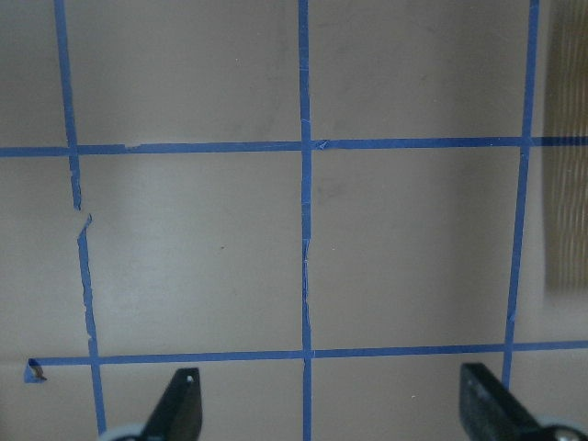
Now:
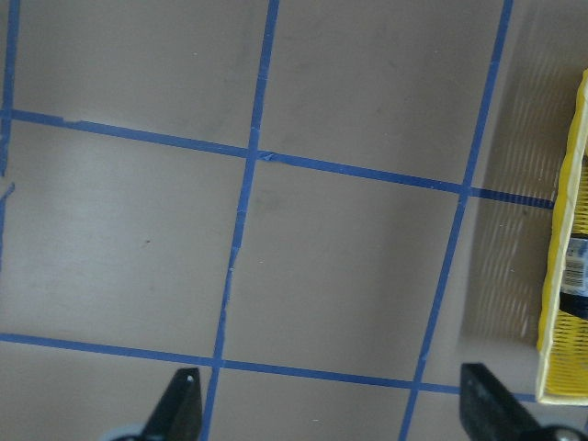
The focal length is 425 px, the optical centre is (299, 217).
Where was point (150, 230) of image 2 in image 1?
[222, 236]
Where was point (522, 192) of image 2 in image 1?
[585, 133]
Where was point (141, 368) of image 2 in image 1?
[236, 371]
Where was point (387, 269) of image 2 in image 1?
[459, 235]
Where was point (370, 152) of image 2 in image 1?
[423, 121]
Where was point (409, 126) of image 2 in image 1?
[457, 87]
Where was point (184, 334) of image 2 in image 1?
[270, 332]
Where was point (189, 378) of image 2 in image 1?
on the gripper
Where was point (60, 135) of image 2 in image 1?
[125, 162]
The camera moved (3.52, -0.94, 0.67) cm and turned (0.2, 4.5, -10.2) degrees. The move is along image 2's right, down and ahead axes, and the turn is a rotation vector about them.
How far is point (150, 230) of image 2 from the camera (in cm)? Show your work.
In image 1: (222, 236)
Lens distortion: small
Without the rotation = (222, 236) rotated by (-0.2, -4.5, 10.2) degrees = (185, 221)
Disparity in x = 185 - 150 = 35 px
Pixels from centre = 185 - 299 = -114 px
Depth = (focal length * move right - pixels from centre * move ahead) / disparity = (425 * 3.52 - (-114) * 0.67) / 35 = (1496 - (-76.38)) / 35 = 1572.38 / 35 = 44.9 cm
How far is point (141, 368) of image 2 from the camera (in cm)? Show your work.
In image 1: (236, 371)
Lens distortion: small
Without the rotation = (236, 371) rotated by (-0.2, -4.5, 10.2) degrees = (174, 359)
Disparity in x = 174 - 141 = 33 px
Pixels from centre = 174 - 299 = -125 px
Depth = (focal length * move right - pixels from centre * move ahead) / disparity = (425 * 3.52 - (-125) * 0.67) / 33 = (1496 - (-83.75)) / 33 = 1579.75 / 33 = 47.9 cm
